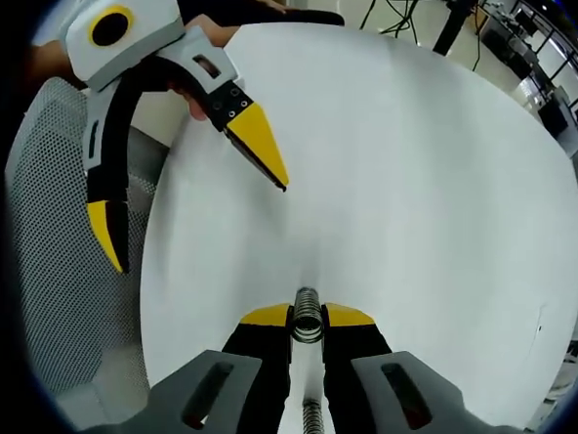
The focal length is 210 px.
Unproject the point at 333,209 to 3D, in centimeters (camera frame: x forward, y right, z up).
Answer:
(15.8, 3.4, 0.6)

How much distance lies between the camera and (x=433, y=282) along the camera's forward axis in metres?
0.137

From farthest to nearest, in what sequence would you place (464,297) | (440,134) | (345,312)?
(440,134), (464,297), (345,312)

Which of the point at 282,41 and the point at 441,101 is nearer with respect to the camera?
the point at 441,101

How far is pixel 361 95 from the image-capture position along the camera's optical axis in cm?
18.5

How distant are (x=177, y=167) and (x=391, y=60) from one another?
12.05 inches

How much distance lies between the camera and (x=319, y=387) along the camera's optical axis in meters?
0.124

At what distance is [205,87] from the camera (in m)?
0.089

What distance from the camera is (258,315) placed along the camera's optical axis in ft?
0.298

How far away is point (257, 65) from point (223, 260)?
9.12 inches

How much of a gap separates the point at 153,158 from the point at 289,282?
183mm

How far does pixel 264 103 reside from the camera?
189mm

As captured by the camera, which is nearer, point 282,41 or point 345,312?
point 345,312

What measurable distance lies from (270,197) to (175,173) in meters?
0.104

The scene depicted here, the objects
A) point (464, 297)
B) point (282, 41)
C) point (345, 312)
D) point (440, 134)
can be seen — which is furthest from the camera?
point (282, 41)

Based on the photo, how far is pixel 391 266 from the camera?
14.4 centimetres

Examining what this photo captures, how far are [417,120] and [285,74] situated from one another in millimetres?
157

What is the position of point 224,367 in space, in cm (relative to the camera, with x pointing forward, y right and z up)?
(5.2, -2.2, -4.9)

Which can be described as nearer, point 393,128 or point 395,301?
point 395,301

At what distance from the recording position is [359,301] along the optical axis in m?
0.140

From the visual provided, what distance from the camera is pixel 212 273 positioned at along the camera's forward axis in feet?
0.505

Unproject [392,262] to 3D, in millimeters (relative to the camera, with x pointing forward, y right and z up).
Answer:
(145, 81, -36)

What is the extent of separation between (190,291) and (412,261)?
0.184 meters
